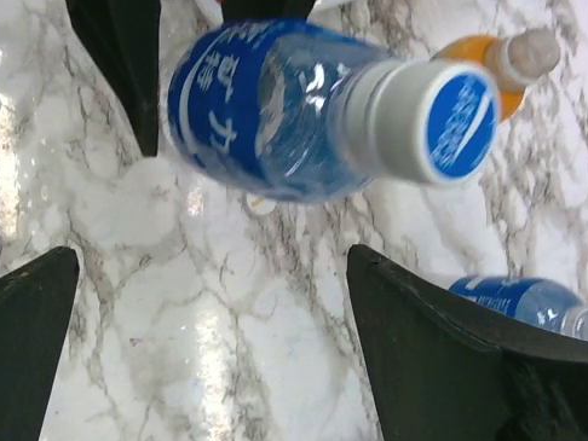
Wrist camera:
Using only one horizontal arrow key, which one, right or left, walks a crosshair from the white cap @ (421, 119) onto the blue-labelled bottle @ (292, 110)? Answer: left
Which side of the blue-labelled bottle @ (292, 110), right or left as the camera sees it, would you poke so that it slides closer to the white cap @ (421, 119)? Answer: left
